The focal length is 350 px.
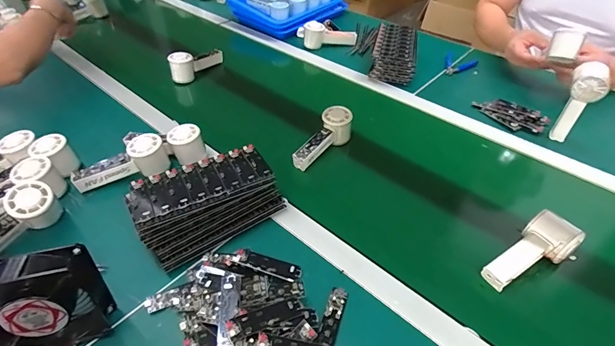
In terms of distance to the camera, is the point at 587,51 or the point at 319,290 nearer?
the point at 319,290

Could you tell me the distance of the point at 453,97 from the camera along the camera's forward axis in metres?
0.926

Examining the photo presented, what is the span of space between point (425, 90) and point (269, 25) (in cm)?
52.9

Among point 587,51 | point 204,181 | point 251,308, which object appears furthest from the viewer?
point 587,51

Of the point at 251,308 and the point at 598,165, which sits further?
the point at 598,165

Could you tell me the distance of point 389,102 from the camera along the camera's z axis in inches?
47.65

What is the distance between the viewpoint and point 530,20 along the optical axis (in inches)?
42.34

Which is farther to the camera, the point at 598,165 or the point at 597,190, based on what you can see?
the point at 597,190

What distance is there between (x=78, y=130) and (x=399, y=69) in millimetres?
844

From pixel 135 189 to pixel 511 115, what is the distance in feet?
2.501

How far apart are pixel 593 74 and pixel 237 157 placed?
0.666m

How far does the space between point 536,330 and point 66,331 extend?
94.8 cm

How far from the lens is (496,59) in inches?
38.66

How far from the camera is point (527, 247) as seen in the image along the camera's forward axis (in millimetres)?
495

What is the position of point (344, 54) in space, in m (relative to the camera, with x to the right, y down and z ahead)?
(0.111, -0.355, 1.062)

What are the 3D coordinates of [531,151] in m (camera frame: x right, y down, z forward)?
(0.464, -0.044, 0.732)

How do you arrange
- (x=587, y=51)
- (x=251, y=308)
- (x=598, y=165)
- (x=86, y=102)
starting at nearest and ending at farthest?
1. (x=251, y=308)
2. (x=598, y=165)
3. (x=587, y=51)
4. (x=86, y=102)

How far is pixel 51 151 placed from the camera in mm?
597

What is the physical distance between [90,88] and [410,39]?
819 millimetres

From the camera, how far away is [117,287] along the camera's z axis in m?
0.503

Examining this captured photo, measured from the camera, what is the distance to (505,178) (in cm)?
98.6

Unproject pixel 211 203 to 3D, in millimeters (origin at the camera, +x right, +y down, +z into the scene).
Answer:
(-135, 42, 498)

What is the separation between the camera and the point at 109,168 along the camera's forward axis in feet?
1.954
